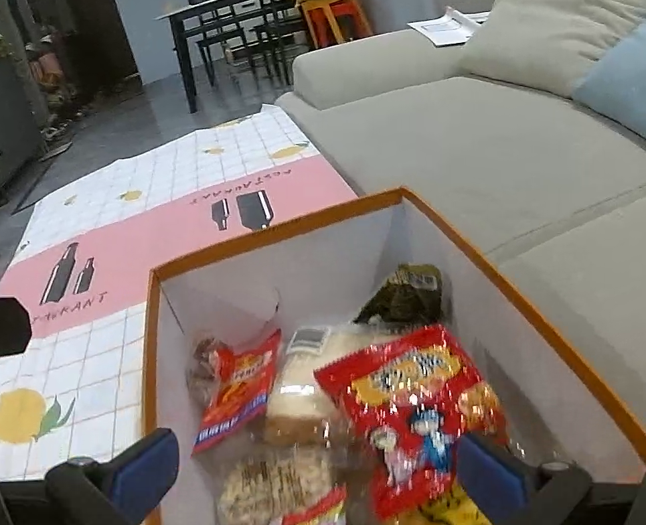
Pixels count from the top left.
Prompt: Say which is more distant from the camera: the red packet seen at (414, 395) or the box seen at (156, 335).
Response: the box

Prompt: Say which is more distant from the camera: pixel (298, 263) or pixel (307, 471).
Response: pixel (298, 263)

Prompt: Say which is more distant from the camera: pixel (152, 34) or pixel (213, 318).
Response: pixel (152, 34)

